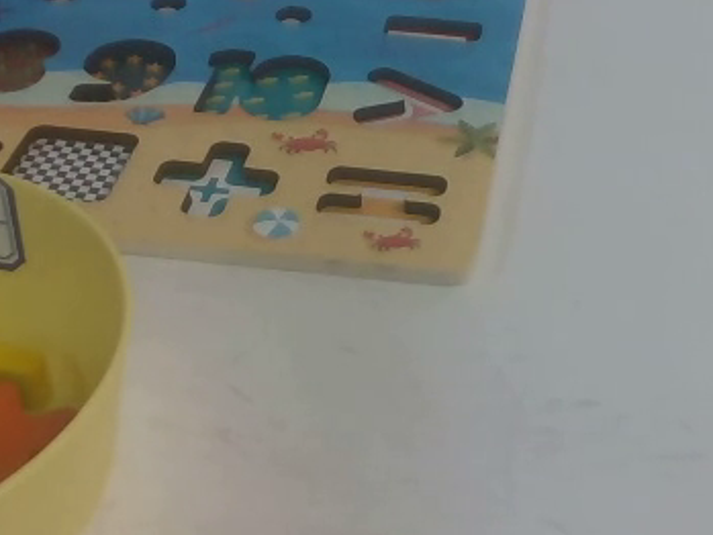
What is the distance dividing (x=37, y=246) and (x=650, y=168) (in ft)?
0.58

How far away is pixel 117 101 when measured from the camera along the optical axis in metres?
0.40

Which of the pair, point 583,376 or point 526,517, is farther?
point 583,376

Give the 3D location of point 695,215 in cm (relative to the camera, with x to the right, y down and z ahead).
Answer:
(9.6, -1.5, 34.7)

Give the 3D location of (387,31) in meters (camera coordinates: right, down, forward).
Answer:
(0.011, -0.082, 0.429)

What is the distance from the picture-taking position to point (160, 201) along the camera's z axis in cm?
36.1

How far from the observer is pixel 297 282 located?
334 mm

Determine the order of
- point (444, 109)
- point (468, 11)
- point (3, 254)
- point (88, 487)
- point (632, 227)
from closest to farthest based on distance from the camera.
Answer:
point (88, 487) < point (3, 254) < point (632, 227) < point (444, 109) < point (468, 11)

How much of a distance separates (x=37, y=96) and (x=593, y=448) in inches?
8.66

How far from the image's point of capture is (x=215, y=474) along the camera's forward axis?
0.929 feet

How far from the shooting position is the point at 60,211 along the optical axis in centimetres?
28.9

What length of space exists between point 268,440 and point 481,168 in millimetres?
117

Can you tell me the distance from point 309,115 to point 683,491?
0.18 m

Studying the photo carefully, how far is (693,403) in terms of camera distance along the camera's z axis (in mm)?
292

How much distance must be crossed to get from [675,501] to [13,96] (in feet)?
0.81

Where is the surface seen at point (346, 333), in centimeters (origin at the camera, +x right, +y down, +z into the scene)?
(-0.3, 1.7, 31.7)

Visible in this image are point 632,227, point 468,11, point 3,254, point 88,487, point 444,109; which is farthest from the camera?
point 468,11

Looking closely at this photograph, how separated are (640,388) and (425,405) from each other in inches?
2.07

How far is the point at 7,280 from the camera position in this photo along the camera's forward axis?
302mm

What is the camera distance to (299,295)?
33.0cm

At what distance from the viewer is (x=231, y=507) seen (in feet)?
0.90

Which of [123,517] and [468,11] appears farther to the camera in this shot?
[468,11]

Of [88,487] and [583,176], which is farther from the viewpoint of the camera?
[583,176]
